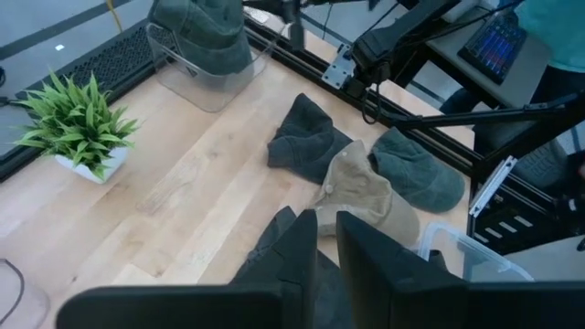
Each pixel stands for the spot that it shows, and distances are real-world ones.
the point at (441, 83) / the point at (129, 246) distance	276 centimeters
Euclidean distance the point at (69, 175) to the point at (569, 32)	154 centimeters
the point at (79, 220) ↔ the point at (226, 272) distance	21 centimeters
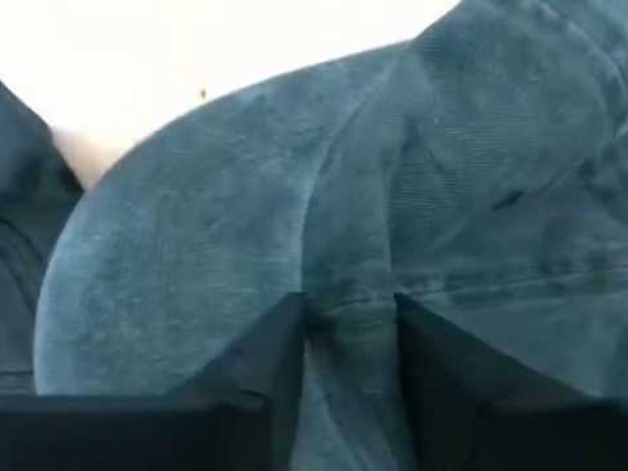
the point at (526, 161) / the point at (24, 365) distance	16 centimeters
Euclidean distance the point at (560, 220) to the point at (213, 289)	10 centimeters
the point at (254, 310) ↔ the point at (3, 381) distance	9 centimeters
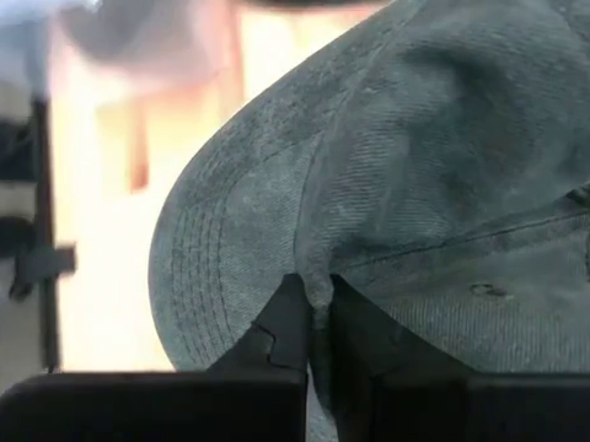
the point at (130, 269) / the point at (141, 76) distance	17 centimeters
Euclidean distance the point at (510, 52) to the point at (87, 333)	34 centimeters
the point at (588, 364) ↔ the point at (440, 310) distance	5 centimeters
